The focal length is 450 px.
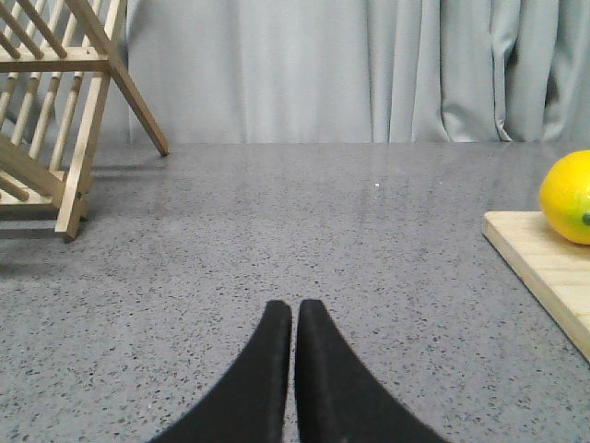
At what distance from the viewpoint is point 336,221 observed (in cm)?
41.9

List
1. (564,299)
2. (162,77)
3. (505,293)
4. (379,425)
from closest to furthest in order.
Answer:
(379,425), (564,299), (505,293), (162,77)

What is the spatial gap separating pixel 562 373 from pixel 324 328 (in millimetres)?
200

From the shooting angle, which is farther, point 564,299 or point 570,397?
point 564,299

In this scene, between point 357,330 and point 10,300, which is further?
point 10,300

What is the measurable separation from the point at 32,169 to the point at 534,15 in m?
0.629

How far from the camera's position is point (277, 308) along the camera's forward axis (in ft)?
0.345

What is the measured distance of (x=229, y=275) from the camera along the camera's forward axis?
33.2 centimetres

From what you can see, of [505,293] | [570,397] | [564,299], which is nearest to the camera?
[570,397]

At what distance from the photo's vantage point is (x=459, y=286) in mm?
314

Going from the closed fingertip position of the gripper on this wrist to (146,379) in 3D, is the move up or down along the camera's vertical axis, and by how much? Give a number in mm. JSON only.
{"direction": "down", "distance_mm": 58}

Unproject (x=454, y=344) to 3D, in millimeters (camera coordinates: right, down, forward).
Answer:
(90, 80, 257)

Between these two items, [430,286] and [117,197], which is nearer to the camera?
[430,286]

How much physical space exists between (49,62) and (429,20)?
47.1 cm

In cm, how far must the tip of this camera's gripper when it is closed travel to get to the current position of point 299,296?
19.1

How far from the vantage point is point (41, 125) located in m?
0.445

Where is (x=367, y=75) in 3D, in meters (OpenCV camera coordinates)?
(0.107, -0.190, 0.677)

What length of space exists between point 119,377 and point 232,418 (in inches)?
7.84

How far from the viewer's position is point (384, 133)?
70.6 centimetres

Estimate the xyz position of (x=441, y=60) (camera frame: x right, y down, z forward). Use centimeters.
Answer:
(21.2, -20.7, 66.5)

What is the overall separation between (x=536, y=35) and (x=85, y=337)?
65.2 centimetres

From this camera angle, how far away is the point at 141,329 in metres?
0.276

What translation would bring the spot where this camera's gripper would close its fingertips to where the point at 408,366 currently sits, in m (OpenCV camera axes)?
(0.060, 0.053, 0.125)

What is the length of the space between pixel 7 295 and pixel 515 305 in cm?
33.6

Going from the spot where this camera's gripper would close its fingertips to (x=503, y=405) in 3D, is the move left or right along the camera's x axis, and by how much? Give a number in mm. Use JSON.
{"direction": "right", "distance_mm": 98}

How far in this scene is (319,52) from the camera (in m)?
0.659

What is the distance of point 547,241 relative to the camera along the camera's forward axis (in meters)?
0.334
